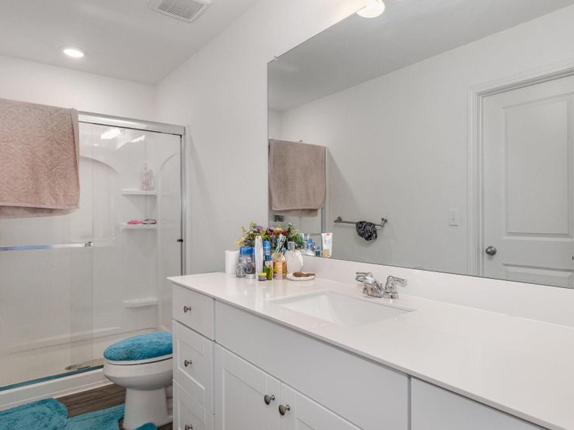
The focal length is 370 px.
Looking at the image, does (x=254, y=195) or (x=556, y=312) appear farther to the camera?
(x=254, y=195)

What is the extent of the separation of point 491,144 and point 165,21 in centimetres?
221

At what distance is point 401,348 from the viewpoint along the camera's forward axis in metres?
0.87

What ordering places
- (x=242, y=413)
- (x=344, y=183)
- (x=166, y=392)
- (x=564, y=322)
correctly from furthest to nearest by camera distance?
(x=166, y=392), (x=344, y=183), (x=242, y=413), (x=564, y=322)

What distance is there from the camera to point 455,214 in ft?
4.15

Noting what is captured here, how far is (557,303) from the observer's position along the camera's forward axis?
1.01 metres

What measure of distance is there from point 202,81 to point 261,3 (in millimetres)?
844

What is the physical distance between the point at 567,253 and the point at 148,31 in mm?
2729

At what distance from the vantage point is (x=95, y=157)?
269cm

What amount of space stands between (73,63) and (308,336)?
10.5 feet

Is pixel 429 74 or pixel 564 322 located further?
pixel 429 74

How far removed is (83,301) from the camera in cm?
273

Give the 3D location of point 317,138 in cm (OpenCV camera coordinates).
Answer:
(15, -38, 183)

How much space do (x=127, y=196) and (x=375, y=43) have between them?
6.92 feet

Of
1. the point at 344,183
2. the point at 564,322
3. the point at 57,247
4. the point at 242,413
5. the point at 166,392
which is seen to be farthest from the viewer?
the point at 57,247

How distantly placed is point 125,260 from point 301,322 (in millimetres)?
2172

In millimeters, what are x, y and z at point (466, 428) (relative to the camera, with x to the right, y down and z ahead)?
(332, 396, 669)

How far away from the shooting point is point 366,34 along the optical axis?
5.23 feet

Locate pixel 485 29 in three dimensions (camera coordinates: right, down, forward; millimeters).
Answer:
(647, -604, 1187)

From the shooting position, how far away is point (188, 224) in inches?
119

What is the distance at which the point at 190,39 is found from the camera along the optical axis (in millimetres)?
2718

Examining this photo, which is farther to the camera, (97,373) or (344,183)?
(97,373)

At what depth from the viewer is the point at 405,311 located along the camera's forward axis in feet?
4.07
